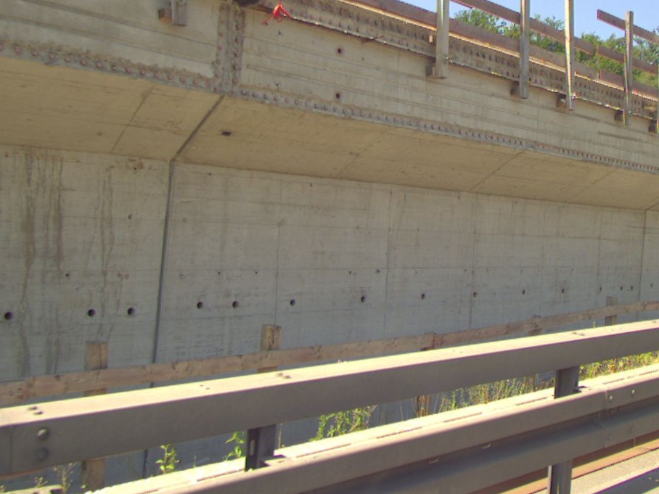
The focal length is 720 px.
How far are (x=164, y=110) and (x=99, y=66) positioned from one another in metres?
0.85

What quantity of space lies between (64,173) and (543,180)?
278 inches

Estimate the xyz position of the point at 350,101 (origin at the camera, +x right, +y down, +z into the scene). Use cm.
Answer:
(24, -150, 771)

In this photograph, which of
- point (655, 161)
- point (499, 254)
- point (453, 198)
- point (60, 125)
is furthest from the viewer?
point (655, 161)

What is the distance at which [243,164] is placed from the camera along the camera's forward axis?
8.08 m

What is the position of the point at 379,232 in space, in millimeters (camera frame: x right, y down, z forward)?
(671, -189, 9455)

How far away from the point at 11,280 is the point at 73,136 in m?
1.38

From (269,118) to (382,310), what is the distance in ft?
10.6

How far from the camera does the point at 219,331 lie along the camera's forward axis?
809cm

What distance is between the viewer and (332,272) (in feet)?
29.6

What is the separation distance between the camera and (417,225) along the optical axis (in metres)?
9.91

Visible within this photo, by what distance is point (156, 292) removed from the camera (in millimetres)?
7580

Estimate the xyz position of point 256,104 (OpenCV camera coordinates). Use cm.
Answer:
(-70, -135, 711)

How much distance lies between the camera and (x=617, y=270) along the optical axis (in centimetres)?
1317

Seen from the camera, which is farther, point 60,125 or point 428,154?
point 428,154

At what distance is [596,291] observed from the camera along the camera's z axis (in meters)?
12.7

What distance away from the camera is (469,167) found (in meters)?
9.75

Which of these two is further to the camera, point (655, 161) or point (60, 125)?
point (655, 161)

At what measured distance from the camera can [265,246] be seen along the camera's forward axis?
8397 mm

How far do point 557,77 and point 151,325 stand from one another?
644cm

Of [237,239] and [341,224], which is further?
[341,224]

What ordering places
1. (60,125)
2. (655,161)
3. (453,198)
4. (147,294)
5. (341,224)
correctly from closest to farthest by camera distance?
(60,125), (147,294), (341,224), (453,198), (655,161)

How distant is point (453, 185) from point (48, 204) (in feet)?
18.1
